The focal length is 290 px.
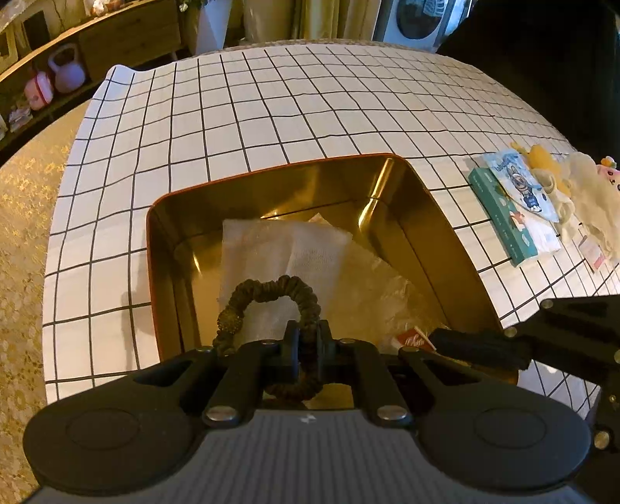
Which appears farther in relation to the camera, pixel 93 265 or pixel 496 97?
pixel 496 97

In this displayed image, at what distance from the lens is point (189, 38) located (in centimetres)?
110.6

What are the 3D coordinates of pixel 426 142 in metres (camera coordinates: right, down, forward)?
(0.139, -0.135, 0.308)

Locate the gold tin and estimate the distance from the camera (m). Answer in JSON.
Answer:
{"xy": [391, 202], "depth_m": 0.222}

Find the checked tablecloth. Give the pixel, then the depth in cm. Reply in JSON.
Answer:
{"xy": [271, 116], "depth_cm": 30.0}

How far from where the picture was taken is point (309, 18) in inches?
43.35

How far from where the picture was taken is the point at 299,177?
0.193 m

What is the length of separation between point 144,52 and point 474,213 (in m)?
1.537

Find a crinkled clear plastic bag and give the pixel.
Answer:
(372, 295)

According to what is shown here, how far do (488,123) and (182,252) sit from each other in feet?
1.534

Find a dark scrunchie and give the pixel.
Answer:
[271, 296]

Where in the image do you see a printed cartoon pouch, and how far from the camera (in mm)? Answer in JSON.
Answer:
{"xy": [523, 186], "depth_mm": 256}

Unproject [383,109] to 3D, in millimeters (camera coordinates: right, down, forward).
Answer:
(95, -190, 333)

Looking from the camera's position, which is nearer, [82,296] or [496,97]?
[82,296]

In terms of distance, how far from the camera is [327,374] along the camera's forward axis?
90 mm

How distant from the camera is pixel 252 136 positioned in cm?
28.0

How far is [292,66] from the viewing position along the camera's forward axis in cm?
37.1

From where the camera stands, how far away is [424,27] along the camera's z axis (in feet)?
4.514

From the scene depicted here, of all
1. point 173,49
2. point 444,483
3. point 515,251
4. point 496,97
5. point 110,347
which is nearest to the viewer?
point 444,483

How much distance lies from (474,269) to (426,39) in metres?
2.113

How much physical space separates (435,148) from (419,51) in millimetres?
388

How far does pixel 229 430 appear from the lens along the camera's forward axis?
0.052 meters

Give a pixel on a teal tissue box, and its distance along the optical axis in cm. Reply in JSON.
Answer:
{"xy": [500, 217], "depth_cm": 24.7}
